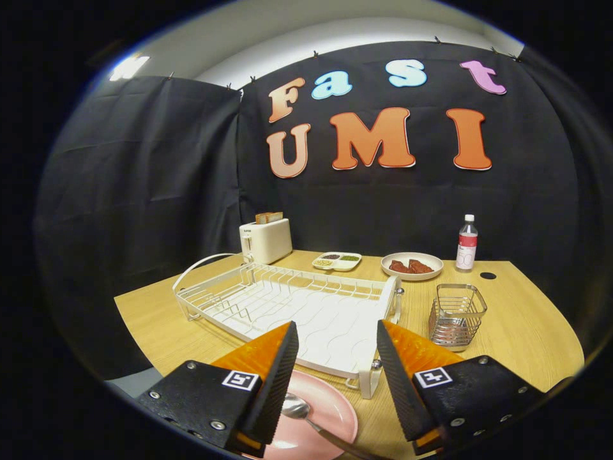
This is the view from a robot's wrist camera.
Question: Does the white toaster sit beyond the 2000 millimetres mark from the camera?
Answer: No.

Question: What distance separates the spot at pixel (345, 273) from the spot at pixel (357, 137)? Roughly is fine.
Answer: Around 633 millimetres, point to point.

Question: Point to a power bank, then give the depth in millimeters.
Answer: I don't see any power bank in this image.

